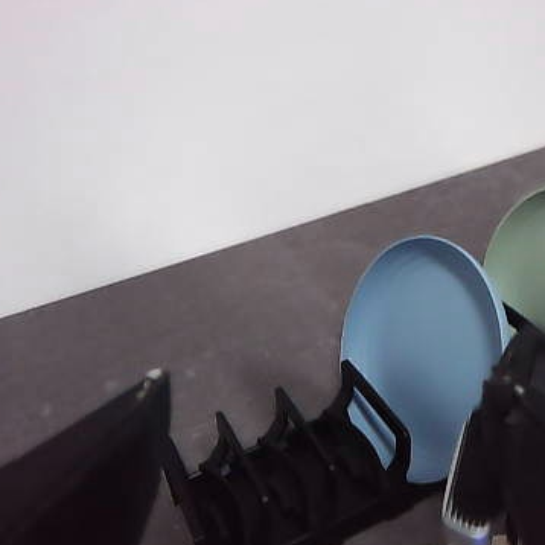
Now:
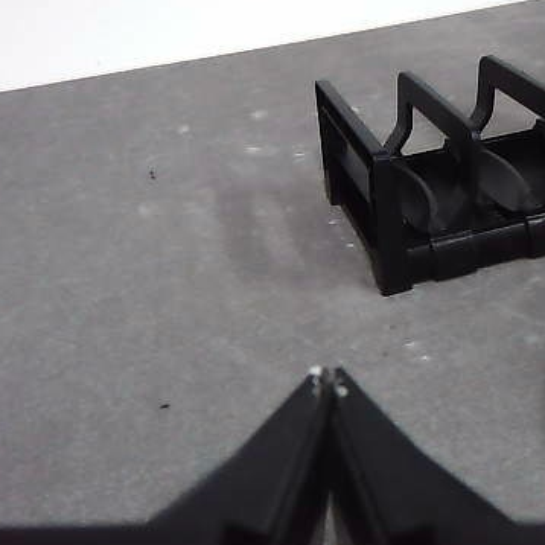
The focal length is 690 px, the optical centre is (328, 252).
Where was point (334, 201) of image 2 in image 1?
[177, 503]
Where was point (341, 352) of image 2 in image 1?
out of view
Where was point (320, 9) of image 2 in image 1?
[158, 247]
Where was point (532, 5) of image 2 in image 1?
[332, 222]
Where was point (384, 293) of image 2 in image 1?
out of view
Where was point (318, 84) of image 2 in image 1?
[156, 434]
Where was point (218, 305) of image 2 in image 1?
out of view
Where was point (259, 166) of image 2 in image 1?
hidden
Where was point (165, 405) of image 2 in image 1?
out of view
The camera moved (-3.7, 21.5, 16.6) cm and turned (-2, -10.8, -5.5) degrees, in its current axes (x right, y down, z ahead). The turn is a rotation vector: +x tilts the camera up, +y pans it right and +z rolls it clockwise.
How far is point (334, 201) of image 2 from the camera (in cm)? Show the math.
Match in image 1: (177, 503)
Lens distortion: small
Without the rotation = (177, 503) rotated by (2, 10.8, 5.5) degrees = (289, 461)
Disparity in y = 461 - 201 = 260 px
Pixels from centre = 461 - 252 = 209 px
Depth = (focal length · move down - pixels from centre · move ahead) / disparity = (690 · 21.5 - 209 · 16.6) / 260 = (14835 - 3469.4) / 260 = 11365.6 / 260 = 43.7 cm
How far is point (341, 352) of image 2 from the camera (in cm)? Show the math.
Match in image 1: out of view, so can't triangulate
Estimated depth ≈ 32.1 cm
